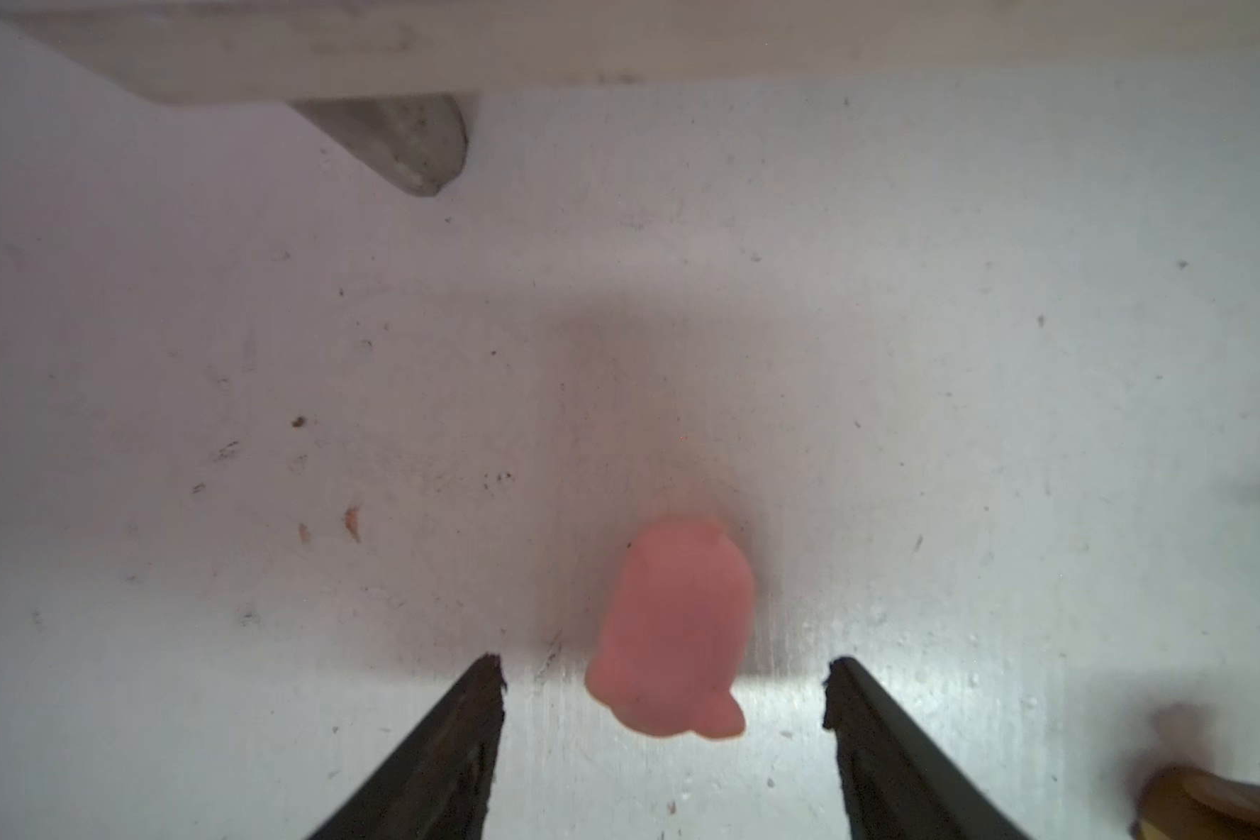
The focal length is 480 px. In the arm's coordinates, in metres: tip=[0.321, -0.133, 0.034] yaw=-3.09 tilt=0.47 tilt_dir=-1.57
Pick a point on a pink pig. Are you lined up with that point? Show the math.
Pink pig: at (671, 633)
Where the gripper would land: (663, 685)
Offset right in the image: about 0.002 m
Offset up in the image: about 0.010 m
Image right, in the arm's axes = (cos(yaw), sin(yaw)) = (cos(-3.09), sin(-3.09)) = (-0.999, -0.052)
Image up, in the arm's axes = (-sin(yaw), cos(yaw)) = (0.052, -0.999)
Move = offset right * image right + offset up * image up = 0.002 * (-0.999, -0.052) + 0.010 * (0.052, -0.999) = (-0.001, -0.010) m
Goal = tip + move = (0.321, -0.133) + (-0.001, -0.010) = (0.320, -0.143) m
Length of the move = sqrt((-0.001)^2 + (-0.010)^2) = 0.010 m
Lined up (within 0.02 m)? 0.010 < 0.02, so yes
